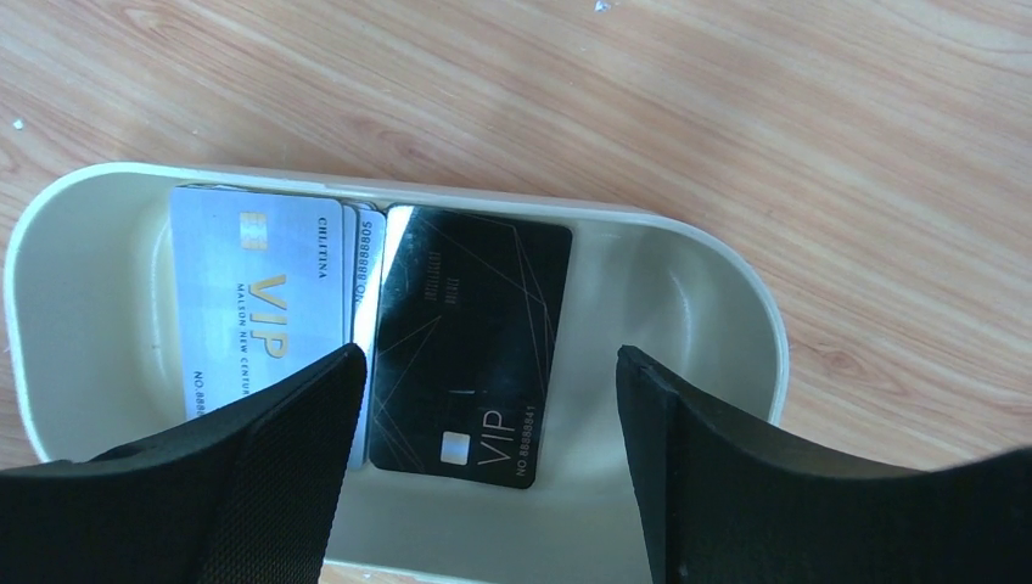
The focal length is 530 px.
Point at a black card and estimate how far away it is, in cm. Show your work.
Pixel: (475, 268)
Endpoints: (377, 334), (551, 358)
Apparent size = sqrt((551 - 377)^2 + (358 - 334)^2) = 176 px
True size ≈ 5.4 cm
Distance from the camera = focal length * true size / apparent size = 530 * 5.4 / 176 = 16.3 cm
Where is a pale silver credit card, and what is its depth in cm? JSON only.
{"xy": [263, 260], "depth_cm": 16.0}
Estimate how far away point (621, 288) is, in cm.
15.8
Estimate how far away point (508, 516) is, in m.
0.167
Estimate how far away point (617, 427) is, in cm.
16.8
